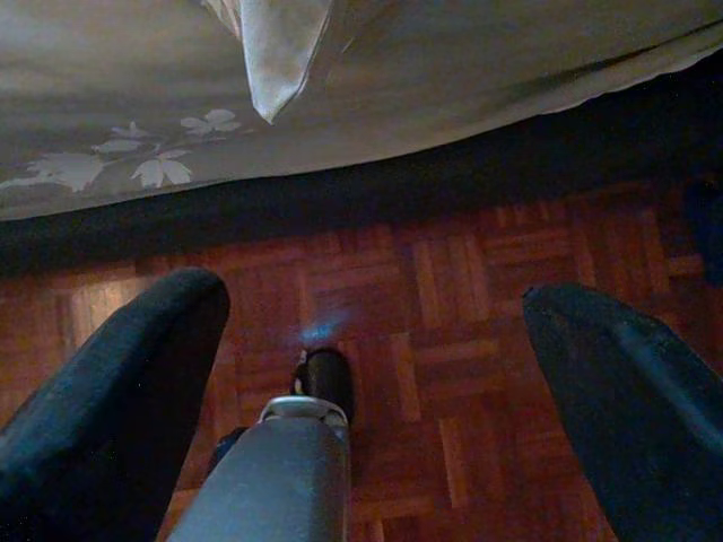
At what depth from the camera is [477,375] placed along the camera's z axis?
662 millimetres

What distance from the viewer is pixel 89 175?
0.351m

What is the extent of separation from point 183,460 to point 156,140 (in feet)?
0.951

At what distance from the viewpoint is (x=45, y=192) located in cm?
36.1

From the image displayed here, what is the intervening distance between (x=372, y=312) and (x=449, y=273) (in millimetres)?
128

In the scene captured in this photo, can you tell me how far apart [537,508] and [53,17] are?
2.491 ft

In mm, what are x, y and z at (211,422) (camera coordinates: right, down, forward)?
(-220, 230, 661)

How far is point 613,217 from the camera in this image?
2.198 ft

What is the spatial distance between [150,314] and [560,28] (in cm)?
30.1

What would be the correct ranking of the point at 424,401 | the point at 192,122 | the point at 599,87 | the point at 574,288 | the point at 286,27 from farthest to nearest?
the point at 424,401
the point at 599,87
the point at 192,122
the point at 286,27
the point at 574,288

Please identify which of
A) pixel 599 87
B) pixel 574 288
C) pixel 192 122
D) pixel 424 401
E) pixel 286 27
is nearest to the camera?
pixel 574 288

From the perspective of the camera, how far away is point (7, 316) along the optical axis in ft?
2.209

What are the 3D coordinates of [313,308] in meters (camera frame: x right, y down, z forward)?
(-0.071, 0.063, 0.670)

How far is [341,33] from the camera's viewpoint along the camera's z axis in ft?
0.569

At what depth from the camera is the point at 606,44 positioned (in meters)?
0.306

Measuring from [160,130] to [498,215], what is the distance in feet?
1.657

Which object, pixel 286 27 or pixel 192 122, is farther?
pixel 192 122

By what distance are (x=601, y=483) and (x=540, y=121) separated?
387mm

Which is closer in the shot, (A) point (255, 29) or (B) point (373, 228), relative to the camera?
(A) point (255, 29)

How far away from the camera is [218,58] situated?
9.85 inches

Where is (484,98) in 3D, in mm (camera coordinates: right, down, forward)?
(91, -125, 334)

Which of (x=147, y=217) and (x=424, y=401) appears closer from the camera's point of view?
(x=147, y=217)

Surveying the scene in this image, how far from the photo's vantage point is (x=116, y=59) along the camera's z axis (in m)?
0.248
